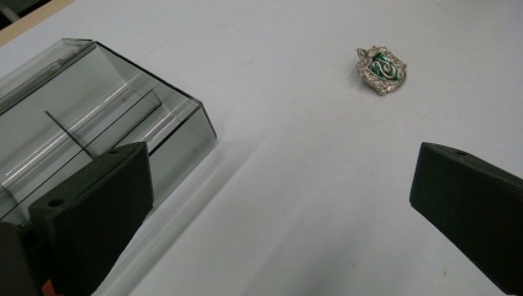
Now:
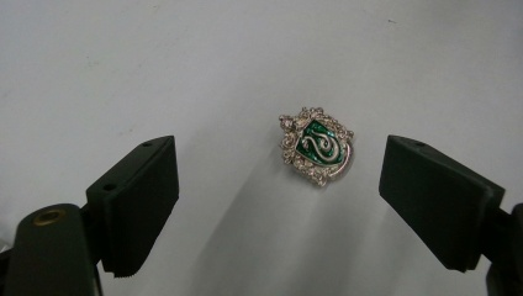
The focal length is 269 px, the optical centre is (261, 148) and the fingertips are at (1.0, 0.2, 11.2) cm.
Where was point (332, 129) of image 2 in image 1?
[392, 60]
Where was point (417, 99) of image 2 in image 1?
[455, 49]
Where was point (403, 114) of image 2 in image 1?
[444, 57]
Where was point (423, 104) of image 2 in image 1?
[460, 52]
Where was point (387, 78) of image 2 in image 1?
[434, 36]
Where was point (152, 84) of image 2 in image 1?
[264, 37]
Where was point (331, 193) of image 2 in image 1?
[389, 98]
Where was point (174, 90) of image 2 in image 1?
[279, 41]
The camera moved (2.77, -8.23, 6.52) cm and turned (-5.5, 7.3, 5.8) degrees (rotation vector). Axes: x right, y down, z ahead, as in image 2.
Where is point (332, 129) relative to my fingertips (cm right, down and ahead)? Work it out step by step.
Same point in image 1: (392, 60)
Lens distortion: small
With the camera's turn undone = (392, 60) rotated by (5.5, -7.3, -5.8) degrees = (345, 25)
Shift in y = 25 - 129 = -104 px
Pixels from centre = 25 - 148 = -123 px
Depth = (focal length × move down - pixels from centre × move ahead) / shift = (269 × (-8.23) - (-123) × 6.52) / (-104) = (-2213.87 - (-801.96)) / (-104) = -1411.91 / (-104) = 13.6 cm
Right of the camera = (x - centre x) × depth / focal length = (332 - 261) × 13.6 / 269 = 3.6 cm
Down from the camera = (y - centre y) × depth / focal length = (129 - 148) × 13.6 / 269 = -1.0 cm
From the fingertips = (right, down, depth) - fingertips = (3.6, -1.0, 13.6) - (1.0, 0.2, 11.2) = (2.6, -1.2, 2.4) cm
Between the fingers? no
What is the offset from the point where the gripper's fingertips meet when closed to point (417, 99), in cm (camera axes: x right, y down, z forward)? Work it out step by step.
Same point in image 1: (455, 49)
Lens distortion: small
With the camera's turn undone = (455, 49) rotated by (5.5, -7.3, -5.8) degrees = (402, 10)
Shift in y = 10 - 99 = -89 px
Pixels from centre = 10 - 148 = -138 px
Depth = (focal length × move down - pixels from centre × move ahead) / shift = (269 × (-8.23) - (-138) × 6.52) / (-89) = (-2213.87 - (-899.76)) / (-89) = -1314.11 / (-89) = 14.8 cm
Right of the camera = (x - centre x) × depth / focal length = (417 - 261) × 14.8 / 269 = 8.6 cm
Down from the camera = (y - centre y) × depth / focal length = (99 - 148) × 14.8 / 269 = -2.7 cm
From the fingertips = (right, down, depth) - fingertips = (8.6, -2.7, 14.8) - (1.0, 0.2, 11.2) = (7.6, -2.9, 3.6) cm
Between the fingers? no
